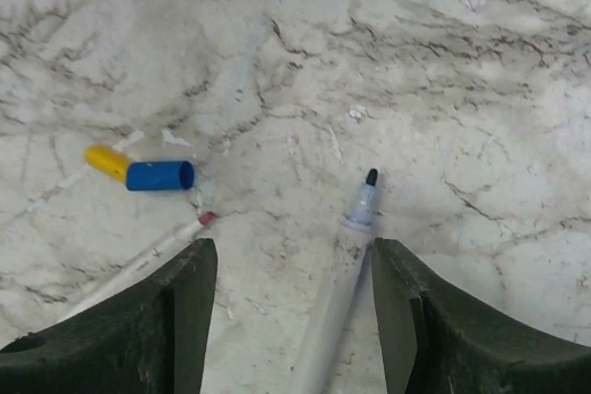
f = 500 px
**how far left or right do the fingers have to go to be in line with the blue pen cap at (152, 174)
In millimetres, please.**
Estimate: 73mm to the left.

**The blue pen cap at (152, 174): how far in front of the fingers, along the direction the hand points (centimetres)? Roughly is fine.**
8cm along the approach axis.

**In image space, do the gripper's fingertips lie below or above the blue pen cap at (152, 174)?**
The gripper's fingertips appear below the blue pen cap at (152, 174) in the picture.

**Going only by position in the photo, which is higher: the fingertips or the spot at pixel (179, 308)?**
In the photo, the fingertips appear higher than the spot at pixel (179, 308).

